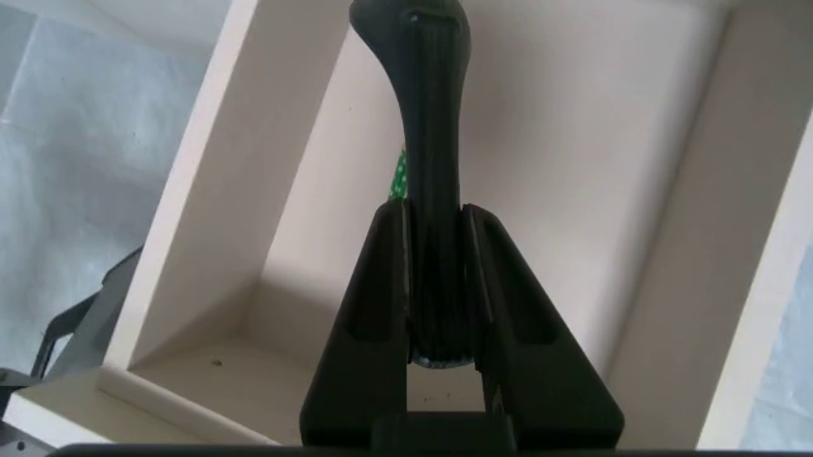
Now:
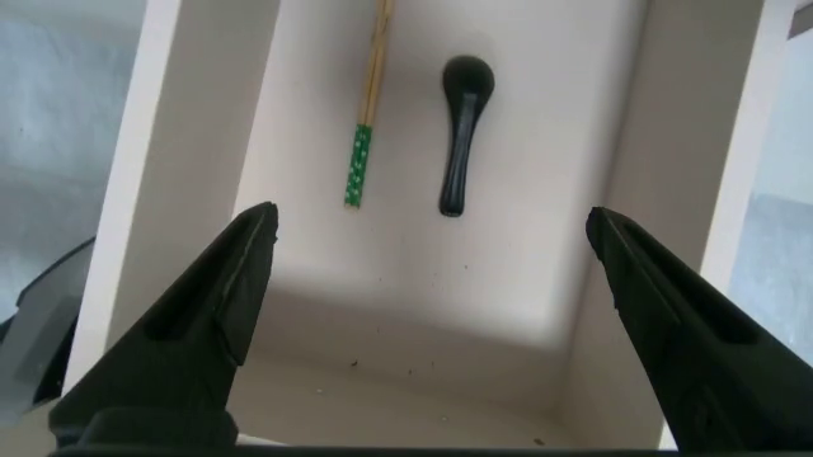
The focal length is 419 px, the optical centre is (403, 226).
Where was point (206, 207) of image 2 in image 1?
[252, 211]
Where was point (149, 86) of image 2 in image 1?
[211, 99]
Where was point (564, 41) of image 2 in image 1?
[621, 83]
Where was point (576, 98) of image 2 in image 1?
[629, 141]
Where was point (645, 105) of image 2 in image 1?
[701, 153]
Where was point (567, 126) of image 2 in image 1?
[617, 168]
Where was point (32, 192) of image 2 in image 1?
[132, 188]
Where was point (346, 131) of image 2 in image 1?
[391, 155]
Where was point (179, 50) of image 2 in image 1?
[241, 70]
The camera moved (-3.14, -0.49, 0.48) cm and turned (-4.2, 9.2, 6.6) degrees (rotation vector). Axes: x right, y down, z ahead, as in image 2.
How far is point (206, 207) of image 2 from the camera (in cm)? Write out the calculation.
Match in image 1: (252, 211)
Lens distortion: small
Corrected for the turn = (252, 211) rotated by (4.2, -9.2, -6.6) degrees = (167, 201)
Disparity in x = 167 - 206 = -39 px
Pixels from centre = 167 - 403 = -236 px
Depth = (focal length * move right - pixels from centre * move ahead) / disparity = (419 * (-3.14) - (-236) * 0.48) / (-39) = (-1315.66 - (-113.28)) / (-39) = -1202.38 / (-39) = 30.8 cm
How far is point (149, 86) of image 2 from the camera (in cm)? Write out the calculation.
Match in image 1: (211, 99)
Lens distortion: small
Corrected for the turn = (211, 99) rotated by (4.2, -9.2, -6.6) degrees = (98, 80)
Disparity in x = 98 - 149 = -51 px
Pixels from centre = 98 - 403 = -305 px
Depth = (focal length * move right - pixels from centre * move ahead) / disparity = (419 * (-3.14) - (-305) * 0.48) / (-51) = (-1315.66 - (-146.4)) / (-51) = -1169.26 / (-51) = 22.9 cm
